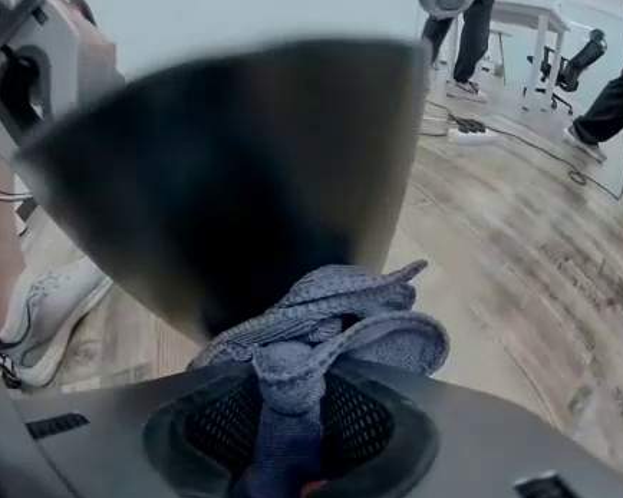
Query: What is the depth value of pixel (494, 207)? A rough figure will do. Reply in plain English.
Result: Around 37 centimeters.
Query: How do pixel (490, 217) and pixel (444, 279) compare, which is closer to the camera? Reply in plain English.
Result: Pixel (444, 279) is nearer.
Query: Estimate depth: pixel (448, 293). A rough figure will do. Reply in plain English.
Result: That's 26 centimeters.
Query: Camera distance of pixel (427, 227)? A rough figure will do. Reply in plain English.
Result: Pixel (427, 227) sits about 34 centimeters away.
